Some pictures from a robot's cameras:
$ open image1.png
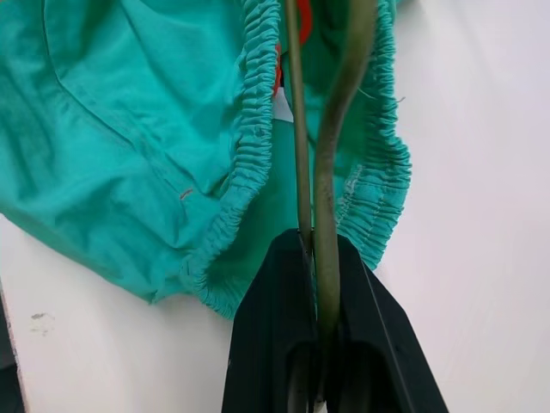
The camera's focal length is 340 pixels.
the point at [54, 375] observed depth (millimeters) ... 131
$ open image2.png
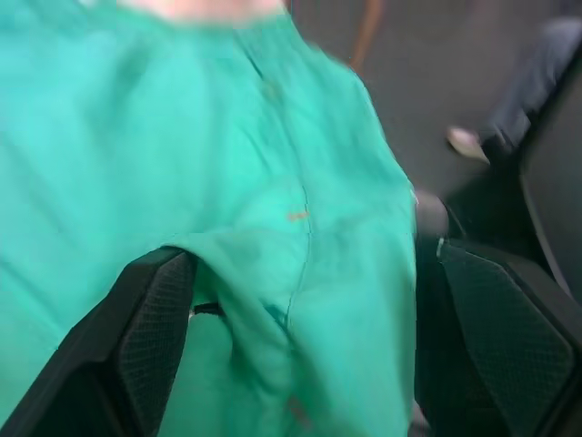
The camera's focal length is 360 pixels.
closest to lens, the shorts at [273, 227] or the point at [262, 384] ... point at [262, 384]
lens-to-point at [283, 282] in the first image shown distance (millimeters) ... 67
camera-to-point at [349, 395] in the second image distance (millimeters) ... 92
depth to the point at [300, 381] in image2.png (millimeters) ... 96
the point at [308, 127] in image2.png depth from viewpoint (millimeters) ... 193
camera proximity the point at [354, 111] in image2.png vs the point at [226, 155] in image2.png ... point at [226, 155] in image2.png
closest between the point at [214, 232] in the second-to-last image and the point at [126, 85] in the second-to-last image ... point at [214, 232] in the second-to-last image
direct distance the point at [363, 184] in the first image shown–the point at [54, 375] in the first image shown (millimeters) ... 138
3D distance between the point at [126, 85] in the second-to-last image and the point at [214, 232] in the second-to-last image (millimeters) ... 92
